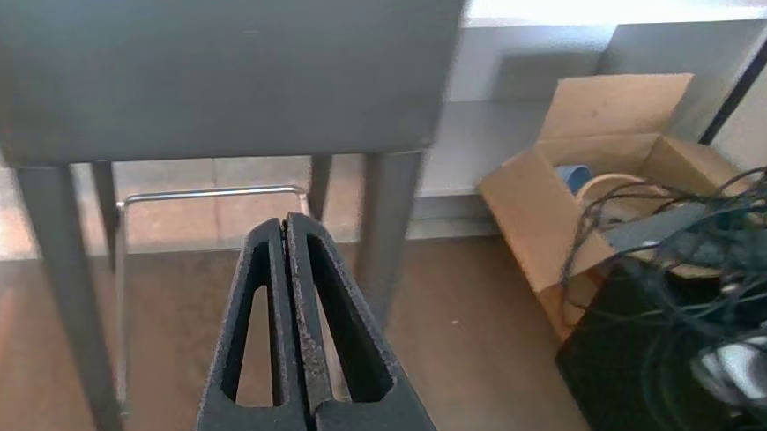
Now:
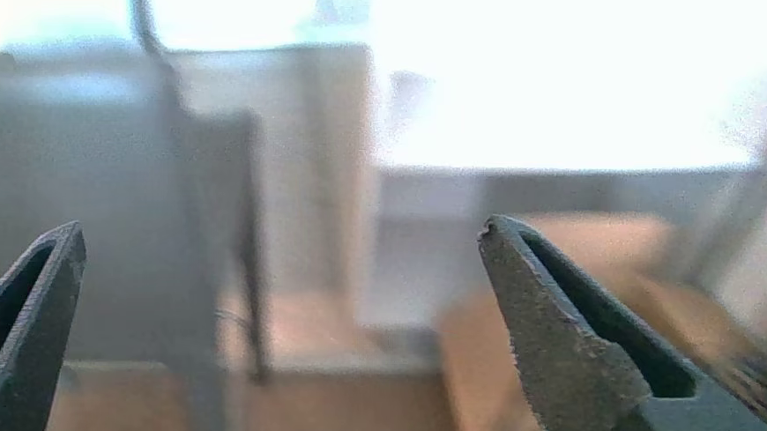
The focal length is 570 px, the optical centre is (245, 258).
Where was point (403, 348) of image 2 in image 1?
[437, 216]
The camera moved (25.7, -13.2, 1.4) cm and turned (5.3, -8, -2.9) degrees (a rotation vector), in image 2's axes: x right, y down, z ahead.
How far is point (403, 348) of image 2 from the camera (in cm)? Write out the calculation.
Match in image 1: (437, 216)
Lens distortion: small
Without the rotation = (437, 216) rotated by (-5.3, 8, 2.9) degrees = (531, 280)
Parallax in x = 531 - 403 = 128 px
Pixels from centre = 531 - 245 = 286 px
Depth = (focal length · move right - pixels from centre · move ahead) / parallax = (570 · 25.7 - 286 · 1.4) / 128 = (14649 - 400.4) / 128 = 14248.6 / 128 = 111.3 cm
